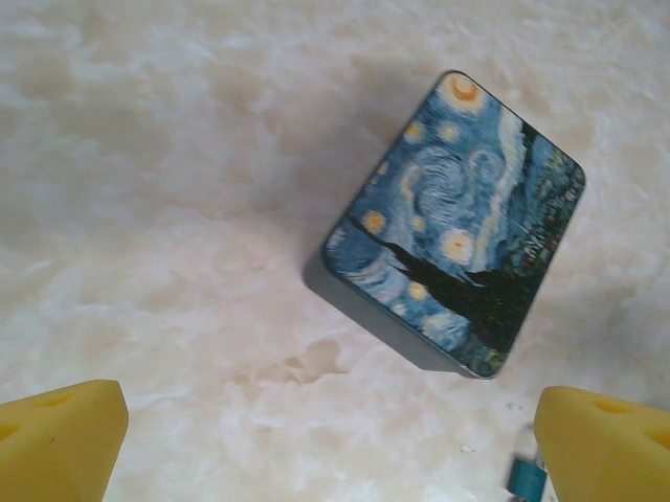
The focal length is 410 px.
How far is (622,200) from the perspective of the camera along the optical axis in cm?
39.4

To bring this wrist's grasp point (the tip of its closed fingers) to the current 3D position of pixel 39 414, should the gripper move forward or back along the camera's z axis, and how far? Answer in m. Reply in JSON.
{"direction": "back", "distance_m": 0.020}

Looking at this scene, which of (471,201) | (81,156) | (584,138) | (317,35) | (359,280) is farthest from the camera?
(584,138)

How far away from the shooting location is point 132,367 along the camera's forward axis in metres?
0.260

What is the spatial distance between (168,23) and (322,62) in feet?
0.414

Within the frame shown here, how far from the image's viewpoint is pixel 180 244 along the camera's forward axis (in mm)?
285

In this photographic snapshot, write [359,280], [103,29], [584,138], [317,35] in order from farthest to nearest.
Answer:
[584,138] → [317,35] → [103,29] → [359,280]

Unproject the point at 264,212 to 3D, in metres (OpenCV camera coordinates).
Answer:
(-0.047, -0.031, 0.305)

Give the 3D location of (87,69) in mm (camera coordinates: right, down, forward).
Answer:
(-176, -135, 297)

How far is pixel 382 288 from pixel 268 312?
3.70 inches

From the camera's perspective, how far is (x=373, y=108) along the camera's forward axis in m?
0.349

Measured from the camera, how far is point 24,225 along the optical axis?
264 millimetres

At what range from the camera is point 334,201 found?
32.0cm

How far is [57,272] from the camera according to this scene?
0.861 feet

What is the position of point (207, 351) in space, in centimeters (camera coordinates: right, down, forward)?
(-8.0, 6.5, 27.3)

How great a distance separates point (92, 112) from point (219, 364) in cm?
20.0

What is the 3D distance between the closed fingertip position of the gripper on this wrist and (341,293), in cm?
15.9

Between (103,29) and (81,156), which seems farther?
(103,29)

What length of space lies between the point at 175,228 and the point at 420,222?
167 mm

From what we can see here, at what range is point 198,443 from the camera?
25.9 centimetres

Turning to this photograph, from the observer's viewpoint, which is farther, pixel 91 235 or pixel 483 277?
pixel 91 235

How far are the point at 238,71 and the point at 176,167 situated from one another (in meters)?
0.096

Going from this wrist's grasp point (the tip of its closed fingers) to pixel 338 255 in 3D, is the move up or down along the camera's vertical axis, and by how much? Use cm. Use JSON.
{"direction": "up", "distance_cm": 3.4}

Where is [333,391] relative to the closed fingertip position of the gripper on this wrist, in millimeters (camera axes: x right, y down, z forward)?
(3, 61, 193)

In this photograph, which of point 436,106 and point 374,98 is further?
point 374,98

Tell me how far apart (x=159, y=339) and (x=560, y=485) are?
0.241 meters

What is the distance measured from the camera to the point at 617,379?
1.132 feet
